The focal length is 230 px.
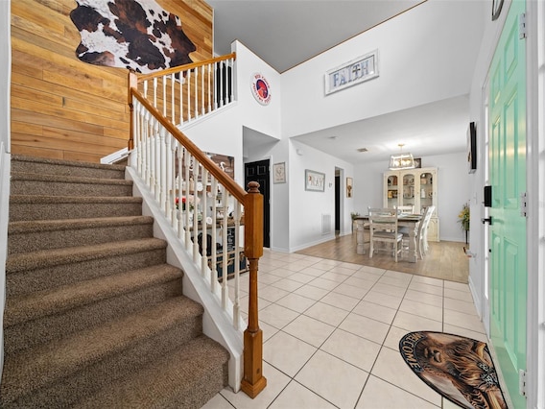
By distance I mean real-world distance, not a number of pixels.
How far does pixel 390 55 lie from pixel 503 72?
246 centimetres

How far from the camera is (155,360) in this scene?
1.19m

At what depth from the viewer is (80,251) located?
1297 mm

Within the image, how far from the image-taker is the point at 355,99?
374 centimetres

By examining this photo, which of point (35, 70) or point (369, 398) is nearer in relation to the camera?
point (369, 398)

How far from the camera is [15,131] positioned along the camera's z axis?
2.33 metres

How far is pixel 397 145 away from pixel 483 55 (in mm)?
3268

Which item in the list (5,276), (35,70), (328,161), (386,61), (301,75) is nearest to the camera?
(5,276)

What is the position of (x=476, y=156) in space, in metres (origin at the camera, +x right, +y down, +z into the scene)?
(1.95, -0.47, 2.25)

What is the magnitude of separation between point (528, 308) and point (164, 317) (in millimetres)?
1667

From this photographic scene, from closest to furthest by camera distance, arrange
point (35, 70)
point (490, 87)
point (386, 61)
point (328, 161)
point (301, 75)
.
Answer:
1. point (490, 87)
2. point (35, 70)
3. point (386, 61)
4. point (301, 75)
5. point (328, 161)

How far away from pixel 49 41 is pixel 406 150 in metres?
6.59

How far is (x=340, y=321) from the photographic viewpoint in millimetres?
2013

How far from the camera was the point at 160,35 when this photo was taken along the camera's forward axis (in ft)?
11.6

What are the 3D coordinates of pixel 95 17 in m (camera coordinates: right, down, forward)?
(-2.31, -2.43, 2.87)

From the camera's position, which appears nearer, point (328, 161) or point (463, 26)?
point (463, 26)

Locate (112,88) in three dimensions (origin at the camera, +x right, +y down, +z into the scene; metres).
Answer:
(-2.21, -1.59, 3.05)

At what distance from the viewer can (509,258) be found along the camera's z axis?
123 cm

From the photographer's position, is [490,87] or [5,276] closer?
[5,276]

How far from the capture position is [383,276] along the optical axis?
10.3ft

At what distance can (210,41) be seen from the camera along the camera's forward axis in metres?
4.27

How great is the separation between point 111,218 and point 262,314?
1503 millimetres

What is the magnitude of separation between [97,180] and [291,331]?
2.06 meters
